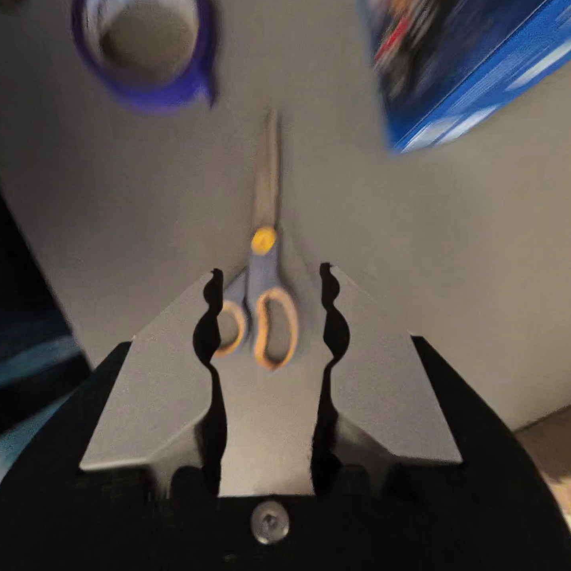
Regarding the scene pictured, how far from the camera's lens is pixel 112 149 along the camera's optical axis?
25.7 cm

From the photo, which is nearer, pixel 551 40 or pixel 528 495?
pixel 528 495

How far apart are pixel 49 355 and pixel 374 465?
1.17 m

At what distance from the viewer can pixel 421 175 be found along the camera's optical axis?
27.2cm

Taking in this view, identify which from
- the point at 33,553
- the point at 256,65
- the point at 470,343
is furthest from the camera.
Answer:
the point at 470,343

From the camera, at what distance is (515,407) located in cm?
28.7

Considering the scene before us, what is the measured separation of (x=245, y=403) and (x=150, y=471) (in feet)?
0.73

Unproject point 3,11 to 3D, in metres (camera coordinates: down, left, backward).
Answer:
(-0.209, 0.216, -0.247)

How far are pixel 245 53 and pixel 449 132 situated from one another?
16.8 centimetres

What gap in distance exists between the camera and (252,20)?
25.7 centimetres

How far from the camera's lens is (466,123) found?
0.24 metres

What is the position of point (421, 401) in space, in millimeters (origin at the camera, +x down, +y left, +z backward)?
(27, -31, -74)

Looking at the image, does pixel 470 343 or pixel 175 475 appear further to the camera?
pixel 470 343

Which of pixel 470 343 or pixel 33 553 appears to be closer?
pixel 33 553

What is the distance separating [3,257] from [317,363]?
0.27 meters

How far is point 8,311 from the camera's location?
0.26 metres

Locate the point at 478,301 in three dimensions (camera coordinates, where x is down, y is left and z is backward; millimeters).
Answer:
(15, -165, -280)

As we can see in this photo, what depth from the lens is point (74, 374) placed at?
0.71 metres

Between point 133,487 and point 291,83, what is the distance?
0.938ft

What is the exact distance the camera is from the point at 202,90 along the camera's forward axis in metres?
0.25

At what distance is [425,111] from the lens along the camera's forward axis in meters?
0.21

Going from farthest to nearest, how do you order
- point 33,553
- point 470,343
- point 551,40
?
point 470,343 → point 551,40 → point 33,553

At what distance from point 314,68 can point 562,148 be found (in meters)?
0.21
